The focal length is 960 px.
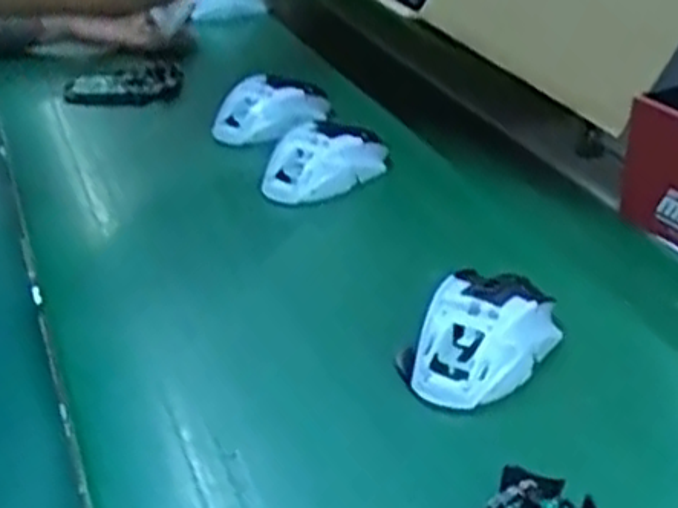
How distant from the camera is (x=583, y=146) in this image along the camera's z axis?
2.483 feet

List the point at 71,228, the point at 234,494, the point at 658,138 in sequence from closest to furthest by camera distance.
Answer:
the point at 234,494 → the point at 658,138 → the point at 71,228

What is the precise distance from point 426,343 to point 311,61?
0.38m

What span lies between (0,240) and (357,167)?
0.26 metres

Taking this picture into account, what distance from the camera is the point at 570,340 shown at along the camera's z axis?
55.1 cm

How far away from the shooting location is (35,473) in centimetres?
47.2

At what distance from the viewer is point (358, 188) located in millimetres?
724

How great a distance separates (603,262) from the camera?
2.027ft

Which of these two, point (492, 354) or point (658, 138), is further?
point (658, 138)

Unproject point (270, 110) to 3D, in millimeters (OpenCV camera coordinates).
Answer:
(-57, -118, 795)

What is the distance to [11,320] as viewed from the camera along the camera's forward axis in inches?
23.08

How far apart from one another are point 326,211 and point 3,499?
13.24 inches

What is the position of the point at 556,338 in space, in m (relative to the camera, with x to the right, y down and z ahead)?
(0.122, 0.048, 0.547)

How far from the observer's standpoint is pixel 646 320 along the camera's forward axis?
0.56 meters

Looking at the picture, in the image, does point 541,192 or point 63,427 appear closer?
point 63,427

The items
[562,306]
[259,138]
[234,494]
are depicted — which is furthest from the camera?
[259,138]

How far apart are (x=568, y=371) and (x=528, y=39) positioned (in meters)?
0.27

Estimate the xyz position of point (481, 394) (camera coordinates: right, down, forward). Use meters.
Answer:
(0.075, 0.074, 0.509)

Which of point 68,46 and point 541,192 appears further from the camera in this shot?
point 68,46

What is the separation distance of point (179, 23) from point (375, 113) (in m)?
0.31

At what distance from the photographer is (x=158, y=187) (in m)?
0.98

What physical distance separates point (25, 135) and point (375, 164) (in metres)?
0.36

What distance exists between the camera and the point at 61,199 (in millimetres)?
946
